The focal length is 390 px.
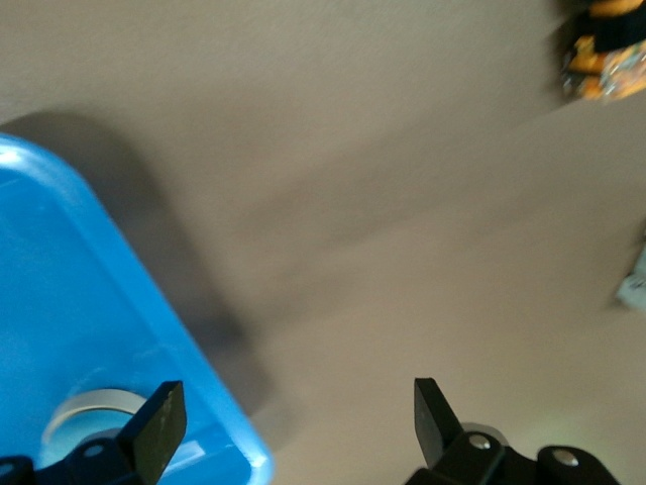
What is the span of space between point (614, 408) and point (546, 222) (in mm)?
238

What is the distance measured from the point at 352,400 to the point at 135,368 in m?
0.152

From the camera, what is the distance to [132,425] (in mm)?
116

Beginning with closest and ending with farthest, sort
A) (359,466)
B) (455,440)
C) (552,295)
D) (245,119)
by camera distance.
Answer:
(455,440)
(245,119)
(552,295)
(359,466)

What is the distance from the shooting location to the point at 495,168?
0.232 m

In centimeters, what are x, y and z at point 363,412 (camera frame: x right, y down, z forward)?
(3.0, 13.0, 30.0)

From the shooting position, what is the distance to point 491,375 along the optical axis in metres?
0.311

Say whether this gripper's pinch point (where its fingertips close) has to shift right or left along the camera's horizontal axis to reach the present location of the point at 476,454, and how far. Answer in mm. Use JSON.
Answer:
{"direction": "right", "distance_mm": 50}

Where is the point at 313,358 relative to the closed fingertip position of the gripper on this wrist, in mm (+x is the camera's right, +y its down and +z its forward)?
(3, 18, 103)

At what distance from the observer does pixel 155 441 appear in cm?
12.3

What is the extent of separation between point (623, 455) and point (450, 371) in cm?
26.9

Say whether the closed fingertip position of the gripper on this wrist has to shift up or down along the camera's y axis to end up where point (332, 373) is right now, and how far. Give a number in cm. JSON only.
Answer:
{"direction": "down", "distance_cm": 3.2}

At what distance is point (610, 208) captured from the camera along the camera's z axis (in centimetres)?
26.3

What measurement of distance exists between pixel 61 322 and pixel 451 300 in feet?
0.790

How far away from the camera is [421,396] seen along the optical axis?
135 mm

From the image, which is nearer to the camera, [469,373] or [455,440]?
[455,440]

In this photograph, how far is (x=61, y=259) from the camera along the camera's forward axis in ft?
0.660

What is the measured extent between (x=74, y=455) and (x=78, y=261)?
0.423 feet

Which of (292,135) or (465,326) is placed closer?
(292,135)

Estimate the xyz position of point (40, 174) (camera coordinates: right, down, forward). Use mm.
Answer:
(-114, -28, 155)

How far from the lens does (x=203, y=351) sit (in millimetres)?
246

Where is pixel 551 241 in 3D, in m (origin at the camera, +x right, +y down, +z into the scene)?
(0.155, -0.001, 0.265)

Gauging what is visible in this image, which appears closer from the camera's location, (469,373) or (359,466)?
(469,373)

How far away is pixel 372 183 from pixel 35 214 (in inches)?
6.81

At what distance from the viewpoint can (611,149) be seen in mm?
243

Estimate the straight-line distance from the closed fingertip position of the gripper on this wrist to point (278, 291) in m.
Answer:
0.083

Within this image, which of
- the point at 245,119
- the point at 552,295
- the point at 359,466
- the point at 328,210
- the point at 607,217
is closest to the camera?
the point at 245,119
